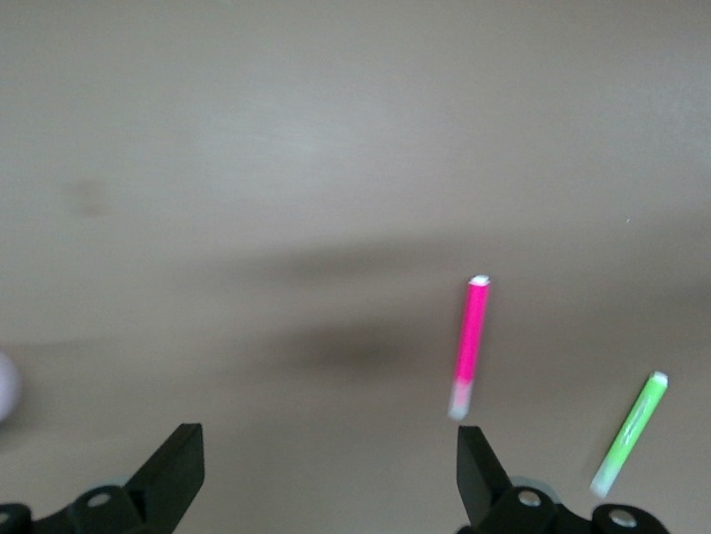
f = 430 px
How far to the left or right of where the gripper is pointing is the pink marker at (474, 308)?
(A) left 113 mm
(B) right 113 mm
(B)
Still short of the pink marker after the jaws advance 97 mm straight ahead?
(A) No
(B) Yes
(B)
To aim the TCP right at the pink marker, is that up or down in the image?
(A) down
(B) up
(B)
